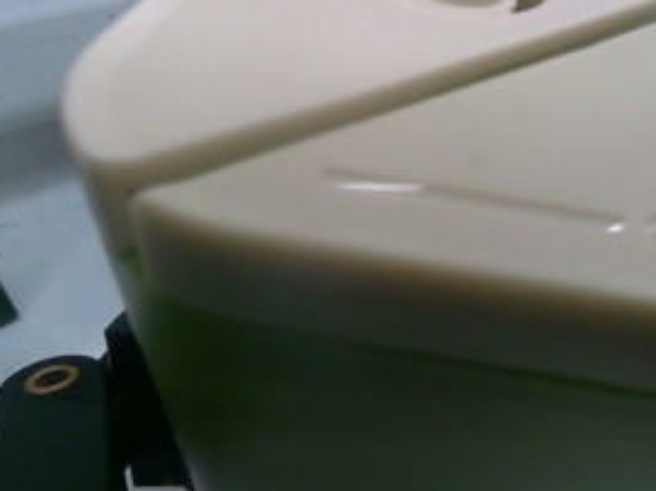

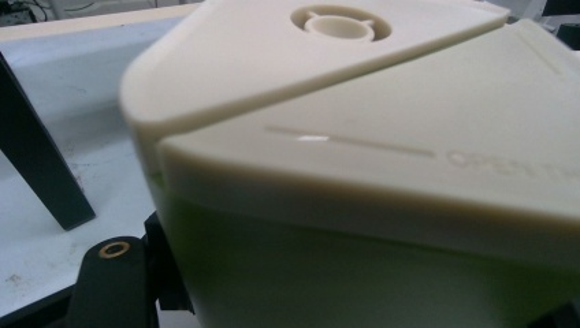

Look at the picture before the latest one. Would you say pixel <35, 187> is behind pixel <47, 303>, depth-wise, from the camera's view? yes
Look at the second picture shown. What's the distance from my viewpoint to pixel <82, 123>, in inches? From where the picture was taken, pixel <82, 123> is about 8.2 inches away.
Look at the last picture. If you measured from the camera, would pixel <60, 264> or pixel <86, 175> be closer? Of pixel <60, 264> and pixel <86, 175>, the shallower in depth is pixel <60, 264>.
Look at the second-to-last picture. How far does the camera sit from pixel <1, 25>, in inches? The distance from the camera to pixel <1, 25> is 11.3 inches.
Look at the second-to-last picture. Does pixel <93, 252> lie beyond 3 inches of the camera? yes
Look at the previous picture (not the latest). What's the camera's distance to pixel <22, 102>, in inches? The z-distance from the camera to pixel <22, 102> is 9.5 inches.
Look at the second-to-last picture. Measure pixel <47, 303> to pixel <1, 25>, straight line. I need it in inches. The distance of pixel <47, 303> from pixel <1, 25> is about 7.8 inches.
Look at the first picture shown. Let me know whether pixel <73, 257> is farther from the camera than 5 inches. yes
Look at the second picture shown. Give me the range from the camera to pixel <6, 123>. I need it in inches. The depth at pixel <6, 123> is 4.2 inches.
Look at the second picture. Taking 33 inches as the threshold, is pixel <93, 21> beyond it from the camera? no
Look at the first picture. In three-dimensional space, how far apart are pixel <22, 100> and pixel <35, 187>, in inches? Measured in 3D, the distance from pixel <22, 100> to pixel <35, 187> is 2.4 inches.
